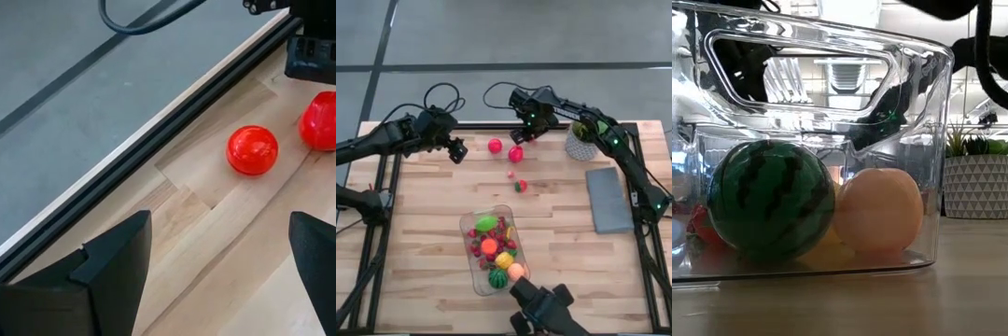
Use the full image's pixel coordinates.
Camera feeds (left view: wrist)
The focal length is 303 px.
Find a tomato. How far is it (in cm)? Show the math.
Location: (252, 148)
Opposite edges: (226, 150), (278, 150)
Apparent size = 278 - 226 = 52 px
Real size: about 5.4 cm
Depth = focal length * real size / apparent size = 303 * 5.4 / 52 = 31.5 cm
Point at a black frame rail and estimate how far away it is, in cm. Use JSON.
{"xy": [172, 121], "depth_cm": 36.6}
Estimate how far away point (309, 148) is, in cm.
34.3
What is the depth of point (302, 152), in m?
0.34
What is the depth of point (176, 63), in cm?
152.2
